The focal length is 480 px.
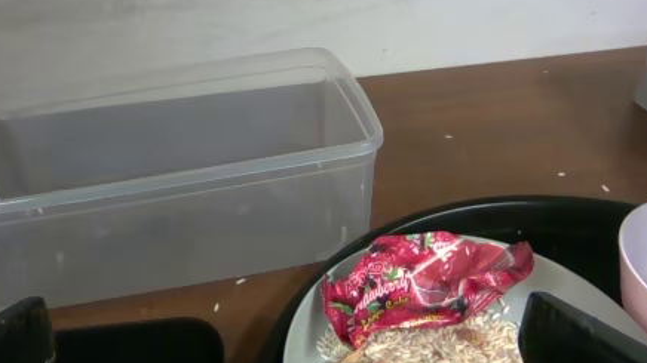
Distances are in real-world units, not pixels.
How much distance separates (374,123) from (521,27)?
40.7 cm

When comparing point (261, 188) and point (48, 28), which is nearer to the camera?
point (261, 188)

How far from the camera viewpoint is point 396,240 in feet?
0.97

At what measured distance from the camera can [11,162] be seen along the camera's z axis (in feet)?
1.38

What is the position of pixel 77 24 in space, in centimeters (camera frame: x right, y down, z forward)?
(-29.1, -18.6, 53.9)

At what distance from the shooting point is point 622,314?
0.894ft

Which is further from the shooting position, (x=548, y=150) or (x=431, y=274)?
(x=548, y=150)

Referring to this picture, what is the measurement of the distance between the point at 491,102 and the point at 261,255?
1.094ft

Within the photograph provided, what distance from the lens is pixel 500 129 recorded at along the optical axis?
0.49m

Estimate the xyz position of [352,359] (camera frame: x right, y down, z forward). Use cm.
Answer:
(1.5, 9.4, 26.3)

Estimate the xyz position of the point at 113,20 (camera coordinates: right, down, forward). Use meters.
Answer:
(-0.248, -0.191, 0.541)

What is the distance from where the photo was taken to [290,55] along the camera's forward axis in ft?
1.41

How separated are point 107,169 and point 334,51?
1.006ft

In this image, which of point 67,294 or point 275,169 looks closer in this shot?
point 275,169

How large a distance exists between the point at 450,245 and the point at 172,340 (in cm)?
16.9

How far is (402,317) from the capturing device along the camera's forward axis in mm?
271

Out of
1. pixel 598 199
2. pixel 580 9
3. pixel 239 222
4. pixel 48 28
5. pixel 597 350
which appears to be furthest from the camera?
pixel 580 9

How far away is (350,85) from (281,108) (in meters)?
0.12

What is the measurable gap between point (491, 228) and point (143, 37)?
44.4 cm

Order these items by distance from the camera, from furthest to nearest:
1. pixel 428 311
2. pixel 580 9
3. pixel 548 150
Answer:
pixel 580 9
pixel 548 150
pixel 428 311

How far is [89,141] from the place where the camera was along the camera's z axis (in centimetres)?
43.6

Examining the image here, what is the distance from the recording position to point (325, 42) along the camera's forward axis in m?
0.59

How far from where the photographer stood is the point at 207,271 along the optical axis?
0.33 m
